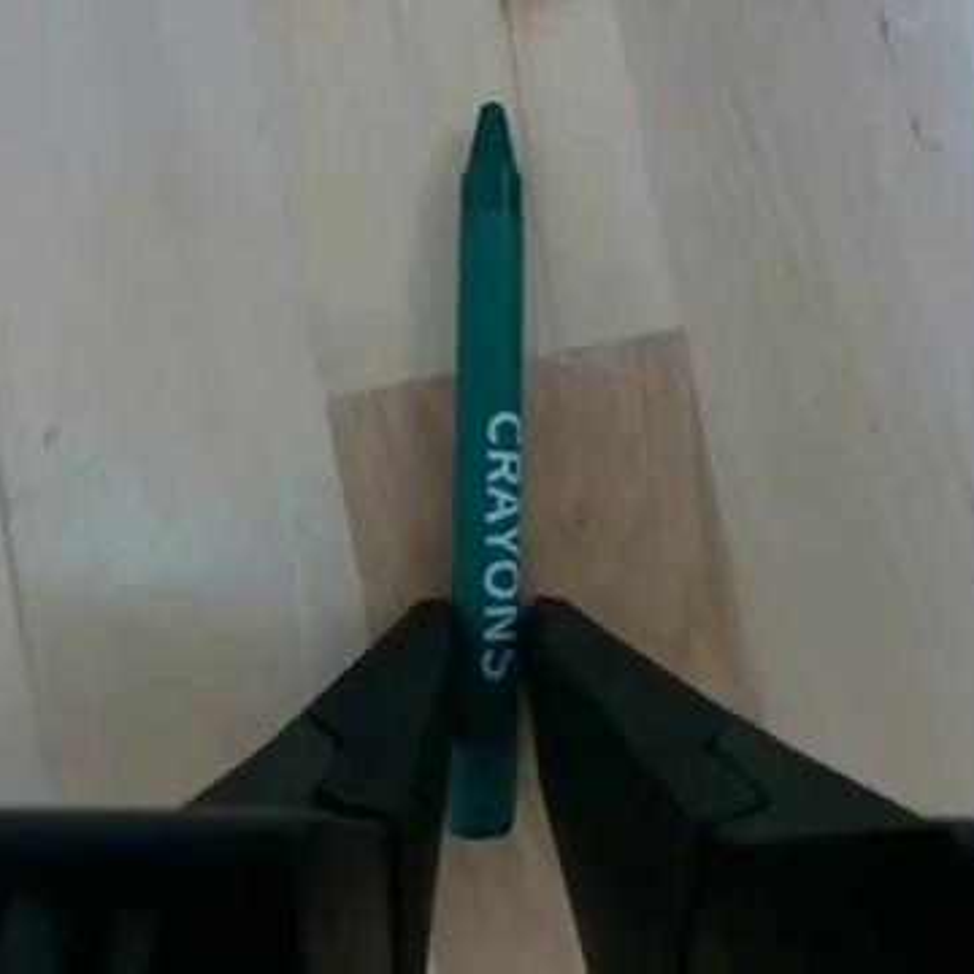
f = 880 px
* **the teal crayon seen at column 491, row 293 lateral offset from jaws:** 0.003m to the left
* **Image-frame vertical shift to point the gripper at the teal crayon:** up
* **depth to the teal crayon:** 0.082m
